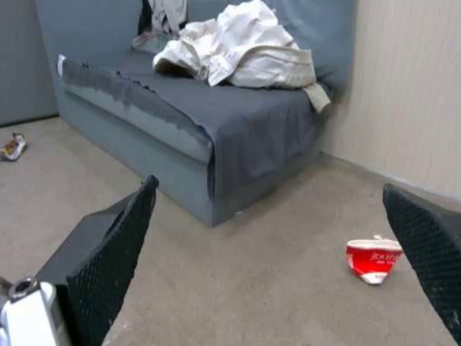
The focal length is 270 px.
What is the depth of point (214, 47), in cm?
102.0
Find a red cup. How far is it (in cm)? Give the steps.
Position in the image: (372, 258)
Edges: (350, 241), (391, 268)
Size in pixels = √((391 − 350)² + (268 − 241)²) = 49 px
Actual size ≈ 12.3 cm
Distance = focal length × actual size ÷ size in pixels = 270 × 12.3 ÷ 49 = 67.8 cm
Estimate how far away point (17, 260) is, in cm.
72.3
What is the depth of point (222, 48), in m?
0.998
